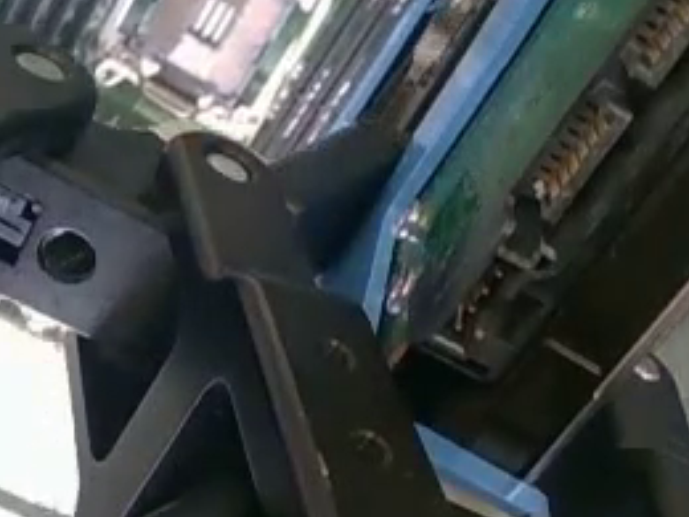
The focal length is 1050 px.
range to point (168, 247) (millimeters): 102
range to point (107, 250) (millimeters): 103
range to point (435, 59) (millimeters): 154
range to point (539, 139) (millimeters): 111
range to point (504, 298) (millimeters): 115
